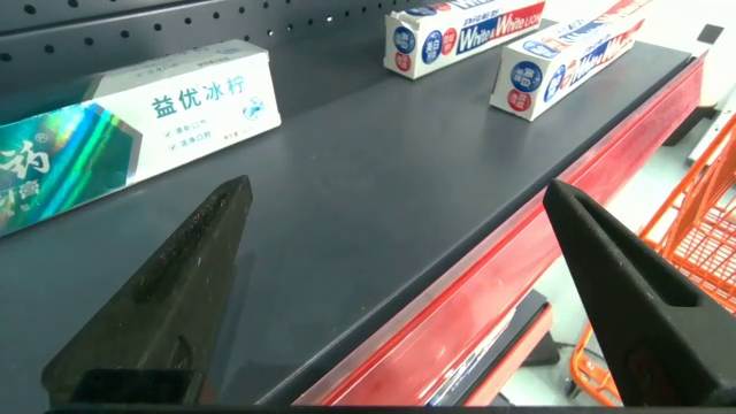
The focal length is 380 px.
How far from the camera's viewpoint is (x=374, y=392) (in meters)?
0.155

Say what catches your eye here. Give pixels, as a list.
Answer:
- dark shelf board [345,173]
